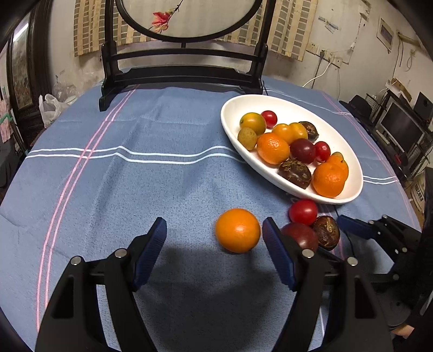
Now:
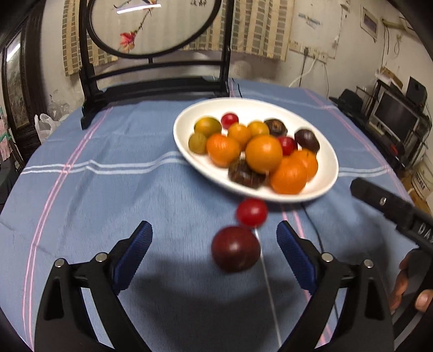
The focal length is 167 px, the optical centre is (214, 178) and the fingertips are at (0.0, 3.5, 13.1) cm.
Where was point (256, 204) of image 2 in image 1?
[309, 204]
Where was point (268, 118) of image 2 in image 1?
[302, 120]
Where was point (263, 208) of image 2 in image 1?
[315, 209]
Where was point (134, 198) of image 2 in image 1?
[182, 193]
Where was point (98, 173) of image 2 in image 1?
[130, 161]
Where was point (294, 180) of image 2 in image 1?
[336, 184]
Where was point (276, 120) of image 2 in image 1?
[310, 124]
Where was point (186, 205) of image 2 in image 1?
[243, 203]
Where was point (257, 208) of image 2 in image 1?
[310, 209]
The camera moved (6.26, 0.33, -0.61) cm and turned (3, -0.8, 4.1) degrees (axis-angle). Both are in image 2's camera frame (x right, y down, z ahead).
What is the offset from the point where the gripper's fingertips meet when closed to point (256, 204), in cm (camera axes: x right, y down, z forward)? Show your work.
Match in image 1: (309, 204)
Lens distortion: too large to triangulate
Depth by eye ≈ 15.0 cm
Right of the camera = (x − centre x) × depth / focal length = (256 − 214) × 15.0 / 167 = 3.8 cm
Down from the camera = (y − centre y) × depth / focal length = (204 − 178) × 15.0 / 167 = 2.3 cm
From the fingertips = (right, down, depth) − fingertips = (3.8, 2.3, 15.0) − (0.0, 3.5, 13.1) = (3.8, -1.2, 1.9) cm
Between the fingers? no
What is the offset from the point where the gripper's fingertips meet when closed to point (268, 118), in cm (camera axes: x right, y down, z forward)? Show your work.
Match in image 1: (302, 120)
Lens distortion: too large to triangulate
Depth by eye ≈ 31.0 cm
Right of the camera ≈ 10.9 cm
Down from the camera ≈ -12.1 cm
From the fingertips = (right, down, depth) − fingertips = (10.9, -12.1, 31.0) − (0.0, 3.5, 13.1) = (10.9, -15.6, 17.9) cm
Between the fingers? no
